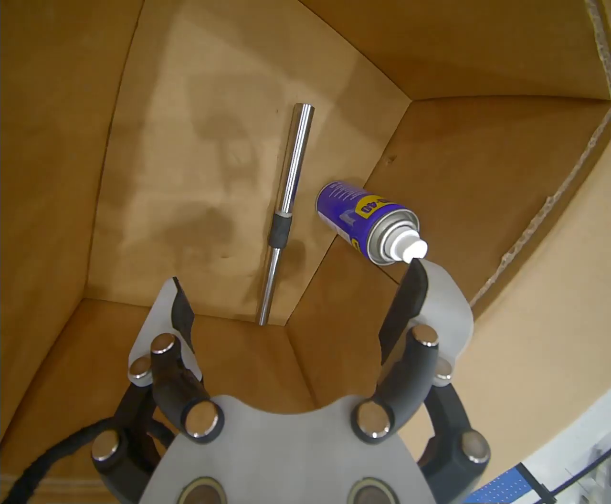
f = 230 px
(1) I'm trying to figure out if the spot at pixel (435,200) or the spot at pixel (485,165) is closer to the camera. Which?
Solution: the spot at pixel (485,165)
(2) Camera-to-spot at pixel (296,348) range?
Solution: 0.278 metres
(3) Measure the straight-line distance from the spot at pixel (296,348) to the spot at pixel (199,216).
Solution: 0.185 metres
